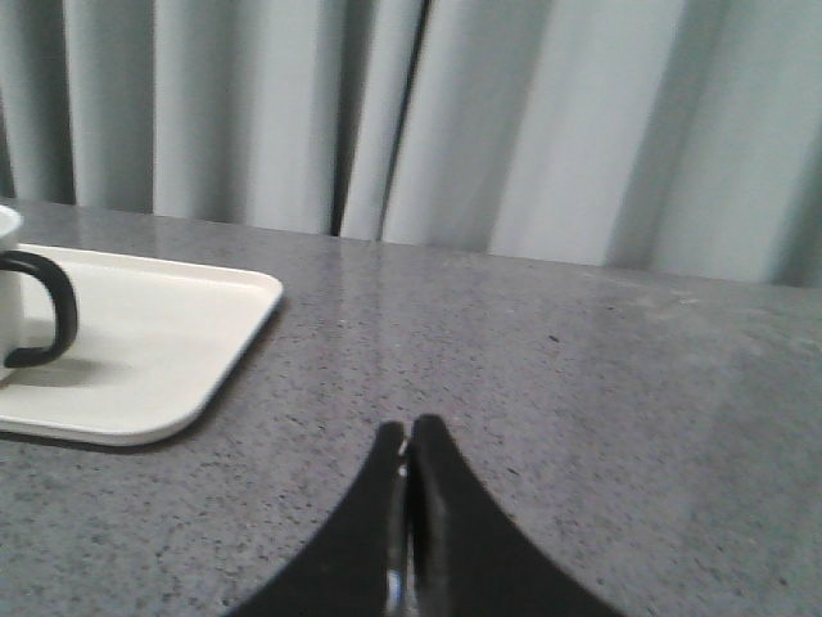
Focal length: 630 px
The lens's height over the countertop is 20.1 cm.
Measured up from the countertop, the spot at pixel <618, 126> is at 13.9 cm.
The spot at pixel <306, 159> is 7.7 cm above the countertop.
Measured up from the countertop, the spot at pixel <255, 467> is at 0.0 cm.
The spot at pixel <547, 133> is 12.5 cm above the countertop.
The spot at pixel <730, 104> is 16.9 cm above the countertop.
